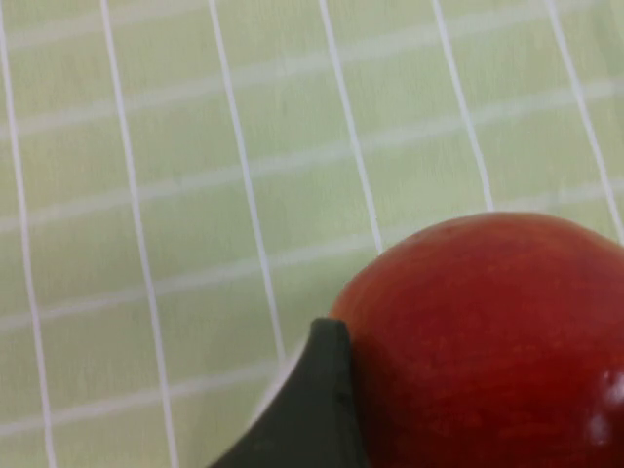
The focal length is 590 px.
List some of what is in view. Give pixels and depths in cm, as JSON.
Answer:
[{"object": "apple", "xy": [487, 341], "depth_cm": 8.9}]

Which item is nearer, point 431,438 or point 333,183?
point 431,438

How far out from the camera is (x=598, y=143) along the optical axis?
25.0 cm

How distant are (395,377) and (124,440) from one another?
0.176m

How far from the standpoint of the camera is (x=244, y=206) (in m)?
0.253

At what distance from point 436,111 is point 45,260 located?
0.180 metres

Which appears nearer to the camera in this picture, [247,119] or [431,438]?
[431,438]

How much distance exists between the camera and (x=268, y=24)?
0.270m

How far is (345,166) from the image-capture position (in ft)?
0.836

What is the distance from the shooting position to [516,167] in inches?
9.83

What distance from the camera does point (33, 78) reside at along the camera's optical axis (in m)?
0.271

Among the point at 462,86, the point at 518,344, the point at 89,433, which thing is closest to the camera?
the point at 518,344

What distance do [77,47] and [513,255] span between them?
242 millimetres

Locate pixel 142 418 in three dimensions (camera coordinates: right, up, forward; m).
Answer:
(-0.066, -0.071, 0.237)

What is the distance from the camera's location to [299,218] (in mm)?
251

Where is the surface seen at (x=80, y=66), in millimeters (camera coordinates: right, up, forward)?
(-104, 80, 271)

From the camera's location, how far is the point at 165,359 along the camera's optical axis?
0.241m
